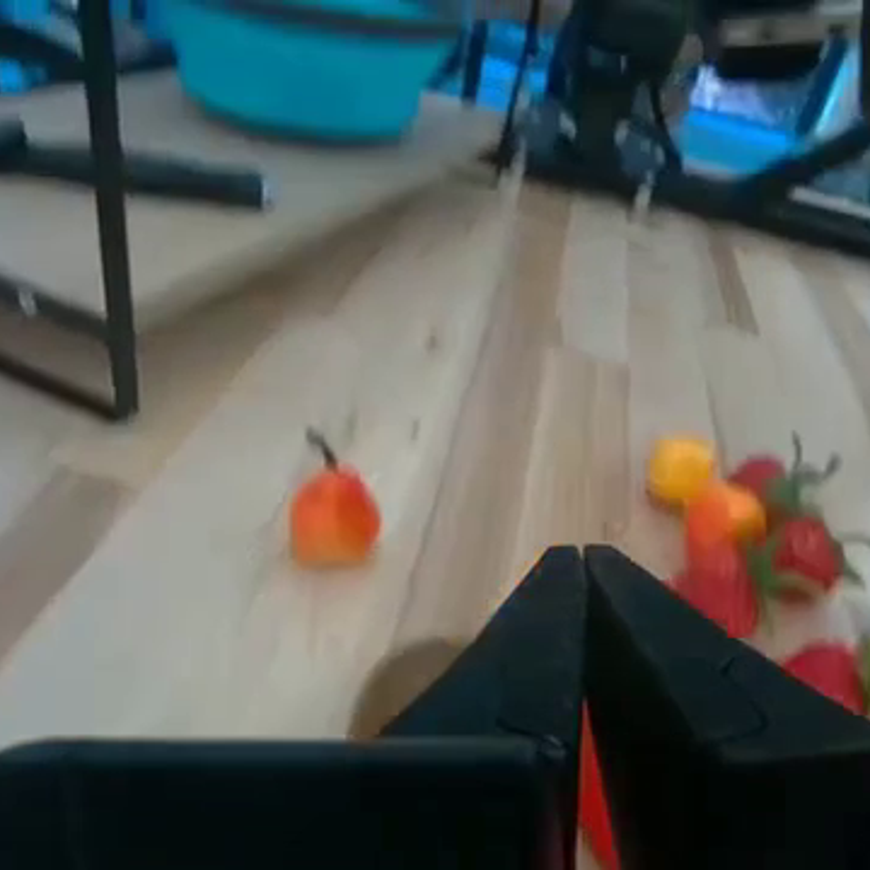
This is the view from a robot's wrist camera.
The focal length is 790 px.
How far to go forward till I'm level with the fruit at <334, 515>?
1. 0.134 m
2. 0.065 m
1
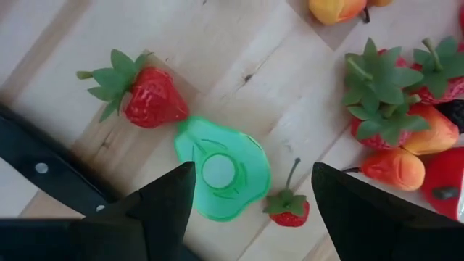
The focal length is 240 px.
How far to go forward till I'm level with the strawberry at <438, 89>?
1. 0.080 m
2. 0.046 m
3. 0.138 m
2
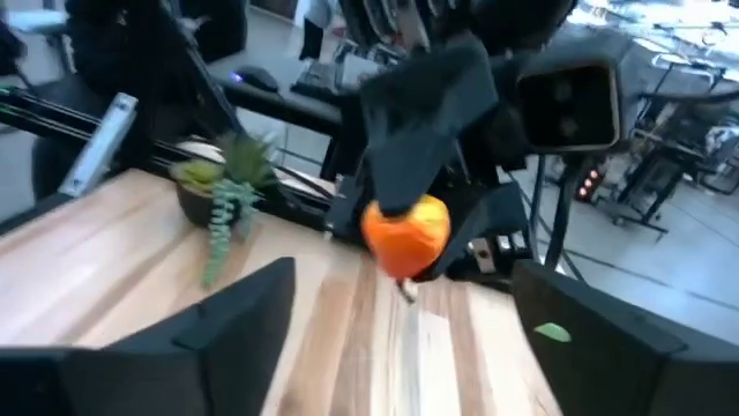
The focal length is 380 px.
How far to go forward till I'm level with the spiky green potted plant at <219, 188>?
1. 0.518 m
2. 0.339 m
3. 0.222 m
2
